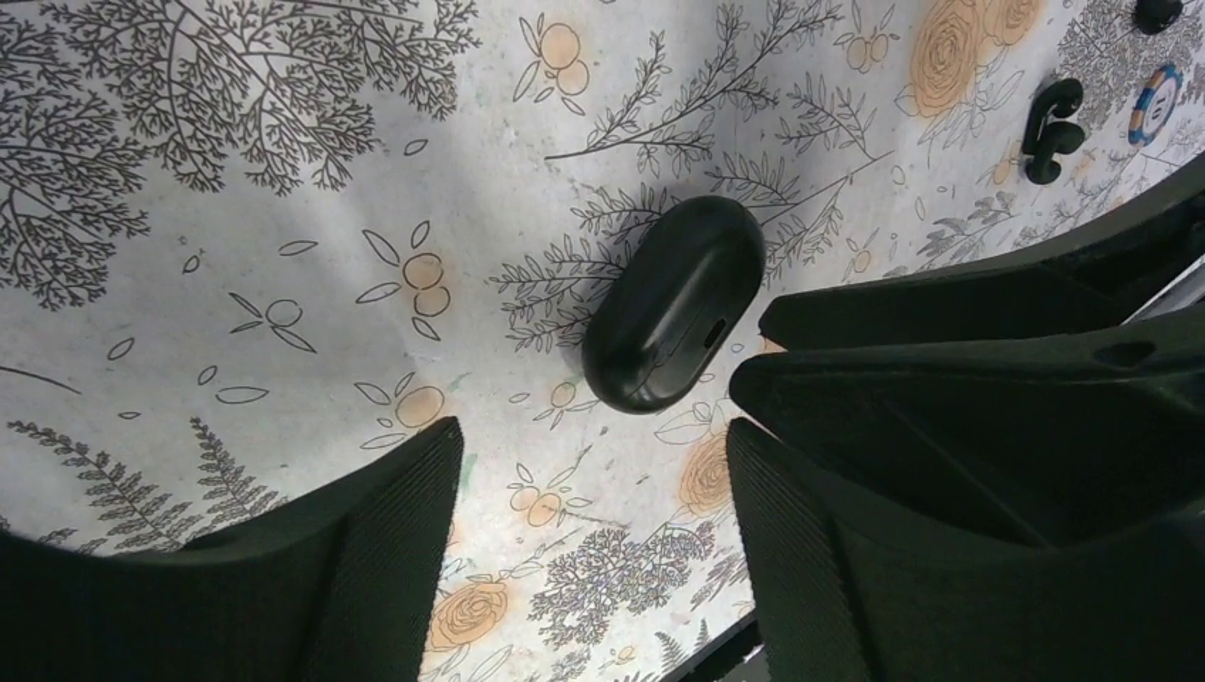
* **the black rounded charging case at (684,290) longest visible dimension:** 0.07 metres.
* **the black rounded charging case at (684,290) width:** 0.03 metres.
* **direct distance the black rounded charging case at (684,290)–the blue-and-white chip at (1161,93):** 0.32 metres.
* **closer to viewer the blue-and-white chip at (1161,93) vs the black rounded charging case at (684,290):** The black rounded charging case.
